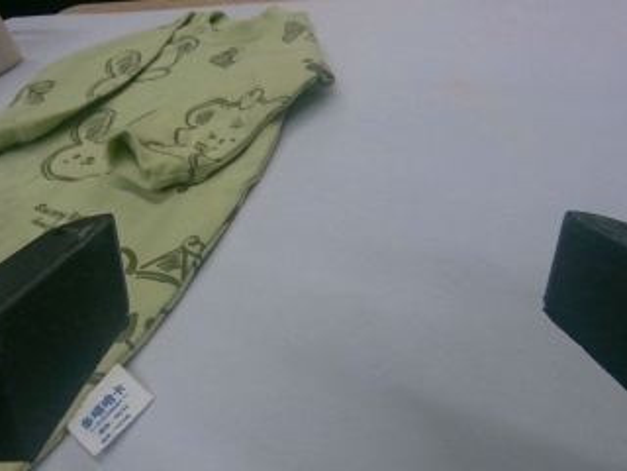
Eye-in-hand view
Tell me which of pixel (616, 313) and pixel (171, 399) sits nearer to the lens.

pixel (616, 313)

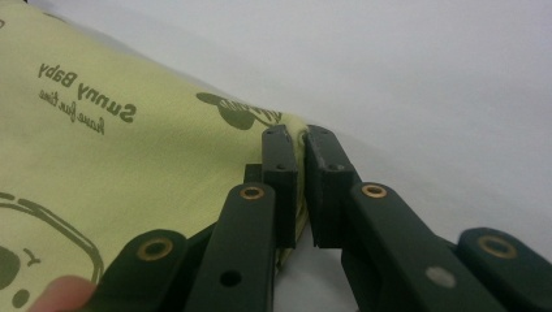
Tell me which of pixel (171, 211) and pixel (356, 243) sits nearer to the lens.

pixel (356, 243)

